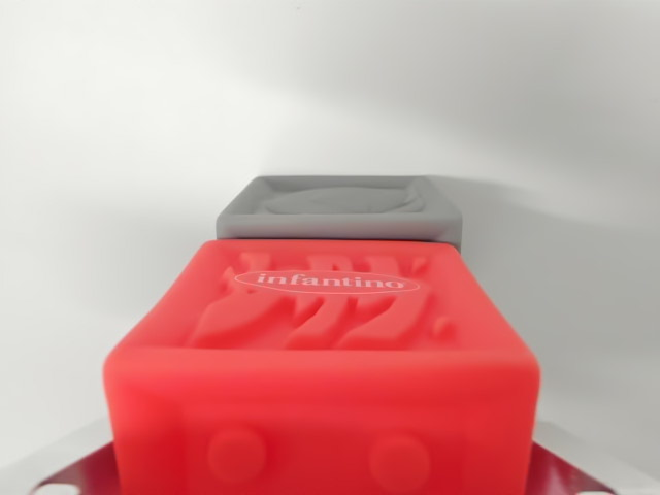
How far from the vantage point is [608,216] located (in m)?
0.164

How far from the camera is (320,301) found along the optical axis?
3.35 inches

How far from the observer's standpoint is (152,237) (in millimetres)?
168

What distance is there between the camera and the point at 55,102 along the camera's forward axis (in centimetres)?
15.6

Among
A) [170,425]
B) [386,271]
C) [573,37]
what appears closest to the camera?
[170,425]

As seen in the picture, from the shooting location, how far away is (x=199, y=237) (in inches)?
6.61

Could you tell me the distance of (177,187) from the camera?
163 millimetres

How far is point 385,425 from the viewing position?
71mm

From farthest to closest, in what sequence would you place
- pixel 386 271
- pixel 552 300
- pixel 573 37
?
pixel 552 300 → pixel 573 37 → pixel 386 271

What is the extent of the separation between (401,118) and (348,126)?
1.6cm

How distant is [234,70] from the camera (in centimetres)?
15.3

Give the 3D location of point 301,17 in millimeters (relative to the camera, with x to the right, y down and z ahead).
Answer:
(-10, -66, 149)

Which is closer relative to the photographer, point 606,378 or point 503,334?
point 503,334

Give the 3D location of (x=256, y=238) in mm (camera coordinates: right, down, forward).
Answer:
(-18, -2, 116)

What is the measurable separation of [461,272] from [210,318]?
0.047 m

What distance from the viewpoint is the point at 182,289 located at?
89 millimetres

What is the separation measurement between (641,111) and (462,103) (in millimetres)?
53

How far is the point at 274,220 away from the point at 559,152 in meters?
0.095

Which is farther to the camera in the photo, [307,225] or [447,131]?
[447,131]

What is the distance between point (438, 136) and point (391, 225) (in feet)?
0.179

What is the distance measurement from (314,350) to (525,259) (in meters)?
0.116

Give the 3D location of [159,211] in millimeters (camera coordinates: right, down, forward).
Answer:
(-56, -12, 166)

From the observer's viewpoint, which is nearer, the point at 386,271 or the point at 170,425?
the point at 170,425
